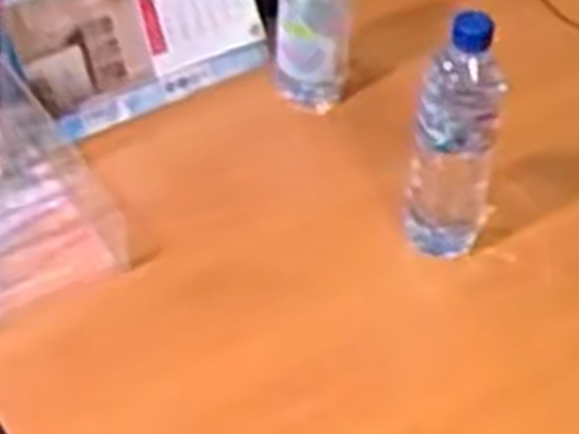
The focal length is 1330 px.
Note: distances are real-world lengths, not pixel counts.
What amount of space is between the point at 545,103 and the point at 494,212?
169 mm

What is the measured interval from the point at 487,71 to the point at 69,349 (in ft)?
1.321

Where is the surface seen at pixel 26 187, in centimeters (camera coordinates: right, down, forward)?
(-23.5, -2.7, 122.3)

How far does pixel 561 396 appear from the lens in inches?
42.36

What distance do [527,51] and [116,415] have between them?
61.4 centimetres

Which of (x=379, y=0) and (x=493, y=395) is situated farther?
(x=379, y=0)

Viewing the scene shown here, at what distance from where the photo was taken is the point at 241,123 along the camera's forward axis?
4.275 ft

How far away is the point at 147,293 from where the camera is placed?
1.127 meters

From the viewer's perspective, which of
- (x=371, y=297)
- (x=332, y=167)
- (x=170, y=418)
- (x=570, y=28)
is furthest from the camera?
(x=570, y=28)

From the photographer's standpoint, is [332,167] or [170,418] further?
[332,167]

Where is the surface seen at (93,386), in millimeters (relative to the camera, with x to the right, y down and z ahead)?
(-150, 130, 1048)

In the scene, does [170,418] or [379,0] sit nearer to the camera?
[170,418]

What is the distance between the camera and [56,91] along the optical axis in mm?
1291

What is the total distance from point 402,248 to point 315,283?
0.296ft

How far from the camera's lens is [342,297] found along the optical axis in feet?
3.704

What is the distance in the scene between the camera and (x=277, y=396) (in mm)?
1044

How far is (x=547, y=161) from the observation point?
1.272 metres

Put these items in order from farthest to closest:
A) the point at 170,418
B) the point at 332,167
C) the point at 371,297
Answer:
the point at 332,167, the point at 371,297, the point at 170,418

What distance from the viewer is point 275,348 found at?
3.531 ft

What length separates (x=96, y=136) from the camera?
1271 millimetres

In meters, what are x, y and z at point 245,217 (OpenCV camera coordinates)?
(-0.040, 0.001, 1.224)

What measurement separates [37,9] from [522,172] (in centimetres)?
47.4

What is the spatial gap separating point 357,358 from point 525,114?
0.364 metres
